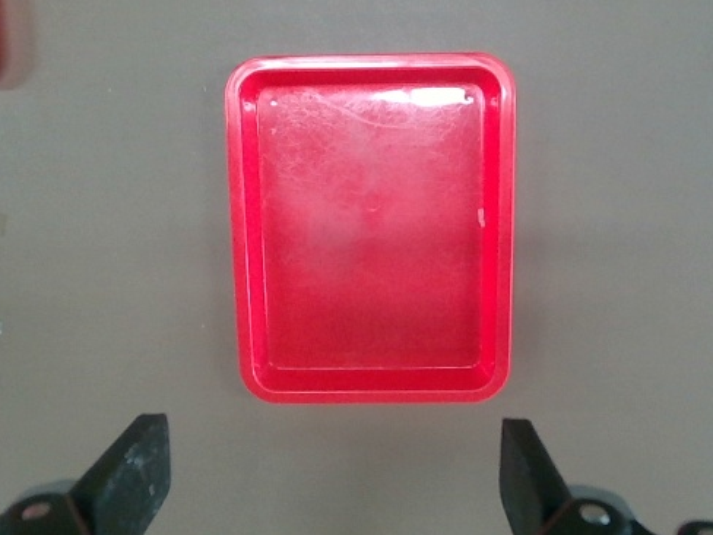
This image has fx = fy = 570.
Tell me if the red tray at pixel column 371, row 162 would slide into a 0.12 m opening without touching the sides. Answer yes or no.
no
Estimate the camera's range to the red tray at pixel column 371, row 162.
Estimated at 55.3 cm.
